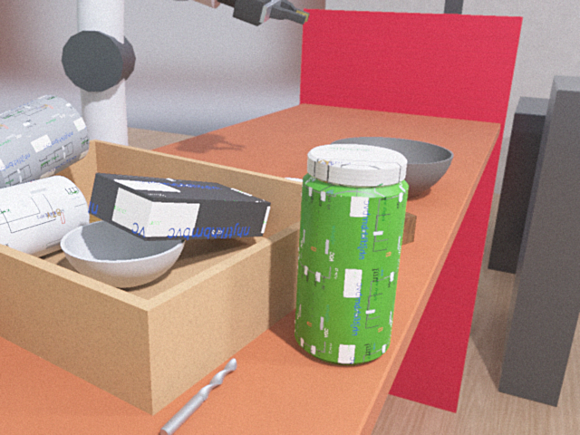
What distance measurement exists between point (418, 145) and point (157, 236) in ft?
1.772

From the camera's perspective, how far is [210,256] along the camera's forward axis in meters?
0.587

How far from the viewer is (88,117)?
807 millimetres

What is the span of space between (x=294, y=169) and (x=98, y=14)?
38.3 cm

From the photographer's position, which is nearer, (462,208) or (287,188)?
(287,188)

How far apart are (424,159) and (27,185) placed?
1.909 ft

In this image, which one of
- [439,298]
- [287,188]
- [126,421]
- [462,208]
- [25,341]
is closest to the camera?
[126,421]

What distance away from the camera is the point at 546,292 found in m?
1.762

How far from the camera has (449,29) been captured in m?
1.486

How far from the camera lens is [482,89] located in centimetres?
149.7

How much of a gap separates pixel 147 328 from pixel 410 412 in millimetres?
1643

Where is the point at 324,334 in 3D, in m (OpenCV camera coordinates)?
(0.025, 0.085, 0.406)

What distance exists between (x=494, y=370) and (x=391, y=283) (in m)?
1.849

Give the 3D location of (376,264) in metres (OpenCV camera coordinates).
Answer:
(0.060, 0.032, 0.387)

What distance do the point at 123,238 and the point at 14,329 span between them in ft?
0.547

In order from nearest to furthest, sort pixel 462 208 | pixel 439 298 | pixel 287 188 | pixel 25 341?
pixel 25 341, pixel 287 188, pixel 462 208, pixel 439 298

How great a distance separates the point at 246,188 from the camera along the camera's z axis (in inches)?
25.20

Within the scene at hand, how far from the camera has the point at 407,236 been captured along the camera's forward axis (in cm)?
64.9

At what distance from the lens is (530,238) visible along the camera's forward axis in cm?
173.4

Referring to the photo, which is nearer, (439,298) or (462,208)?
(462,208)

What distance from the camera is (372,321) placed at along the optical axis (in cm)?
40.2

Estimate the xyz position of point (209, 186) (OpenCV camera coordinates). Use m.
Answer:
(-0.087, -0.034, 0.608)
